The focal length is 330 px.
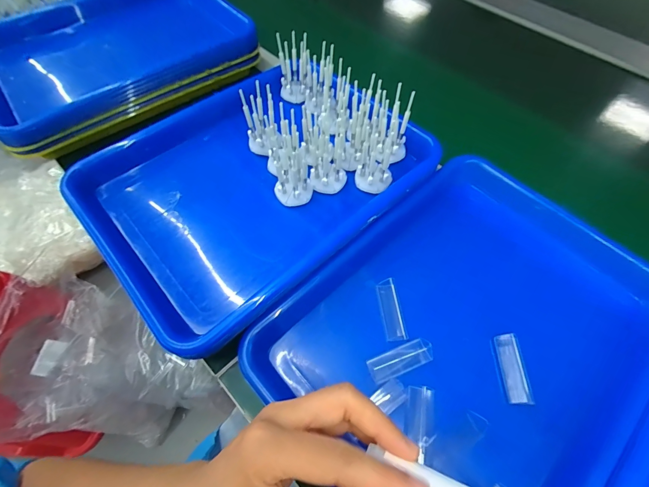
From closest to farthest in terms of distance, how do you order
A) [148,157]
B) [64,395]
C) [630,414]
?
[630,414] < [148,157] < [64,395]

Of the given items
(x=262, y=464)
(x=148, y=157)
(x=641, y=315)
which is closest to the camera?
(x=262, y=464)

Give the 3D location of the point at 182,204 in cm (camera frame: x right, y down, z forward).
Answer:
(-14.7, -4.1, 33.8)

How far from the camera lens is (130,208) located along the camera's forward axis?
325mm

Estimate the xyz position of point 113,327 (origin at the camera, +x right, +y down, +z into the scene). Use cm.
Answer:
(-42.6, 16.9, 65.9)

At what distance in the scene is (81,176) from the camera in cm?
32.5

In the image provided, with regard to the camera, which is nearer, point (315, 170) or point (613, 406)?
point (613, 406)

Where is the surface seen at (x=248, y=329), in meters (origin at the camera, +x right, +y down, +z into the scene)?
(-0.063, 0.071, 0.271)

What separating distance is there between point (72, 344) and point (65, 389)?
0.271 feet

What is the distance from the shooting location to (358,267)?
321 mm

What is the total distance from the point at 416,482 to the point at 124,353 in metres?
0.701

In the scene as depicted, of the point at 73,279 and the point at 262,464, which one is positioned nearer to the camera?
the point at 262,464

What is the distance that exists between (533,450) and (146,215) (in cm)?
39.0

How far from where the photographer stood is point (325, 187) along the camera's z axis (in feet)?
1.139

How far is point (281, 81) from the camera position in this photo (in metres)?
0.422

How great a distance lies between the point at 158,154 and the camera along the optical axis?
36.9 cm

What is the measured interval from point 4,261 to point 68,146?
2.156ft

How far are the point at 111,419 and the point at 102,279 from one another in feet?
1.358

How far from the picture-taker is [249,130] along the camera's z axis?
1.206 feet

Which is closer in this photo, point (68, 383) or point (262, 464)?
point (262, 464)

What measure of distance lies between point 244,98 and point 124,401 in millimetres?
668

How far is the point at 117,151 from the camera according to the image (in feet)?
1.086

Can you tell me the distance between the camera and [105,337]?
65.3 centimetres
